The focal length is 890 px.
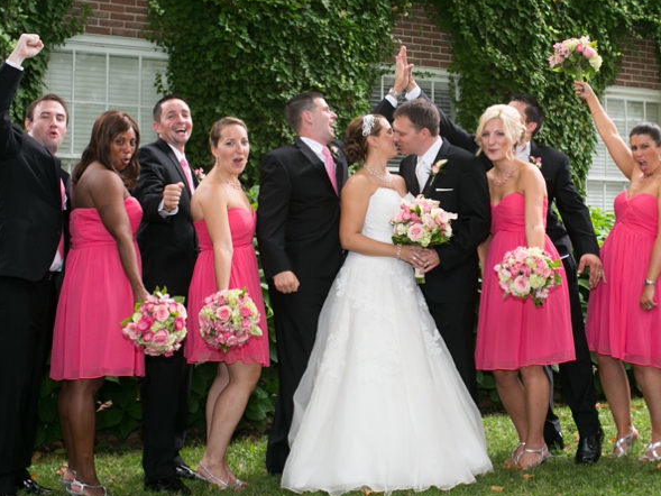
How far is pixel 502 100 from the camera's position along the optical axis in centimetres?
1135

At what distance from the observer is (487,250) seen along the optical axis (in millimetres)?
5482

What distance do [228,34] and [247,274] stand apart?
5.17 m

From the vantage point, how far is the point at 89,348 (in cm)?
478

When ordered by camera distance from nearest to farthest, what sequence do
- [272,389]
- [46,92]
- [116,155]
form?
[116,155], [272,389], [46,92]

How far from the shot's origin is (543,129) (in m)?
11.6

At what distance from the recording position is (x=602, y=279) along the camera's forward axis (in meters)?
5.61

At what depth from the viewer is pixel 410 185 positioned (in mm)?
5586

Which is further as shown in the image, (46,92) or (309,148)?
(46,92)

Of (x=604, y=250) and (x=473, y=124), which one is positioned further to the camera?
(x=473, y=124)

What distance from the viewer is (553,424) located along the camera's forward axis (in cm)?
588

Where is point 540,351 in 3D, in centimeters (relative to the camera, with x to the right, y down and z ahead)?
(123, 61, 516)

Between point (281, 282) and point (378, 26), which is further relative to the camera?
point (378, 26)

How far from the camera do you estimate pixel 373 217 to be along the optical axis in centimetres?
521

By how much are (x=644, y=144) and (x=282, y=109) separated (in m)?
5.27

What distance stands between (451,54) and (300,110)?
21.6ft

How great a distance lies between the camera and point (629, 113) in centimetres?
1289

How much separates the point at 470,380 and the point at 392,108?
2.04m

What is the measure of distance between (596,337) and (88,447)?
311 cm

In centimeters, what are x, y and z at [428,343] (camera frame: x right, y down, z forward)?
(56, 55, 510)

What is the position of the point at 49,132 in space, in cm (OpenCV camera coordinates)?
(-156, -64, 506)

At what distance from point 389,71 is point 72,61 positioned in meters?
3.74

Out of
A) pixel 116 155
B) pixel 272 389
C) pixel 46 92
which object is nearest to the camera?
pixel 116 155
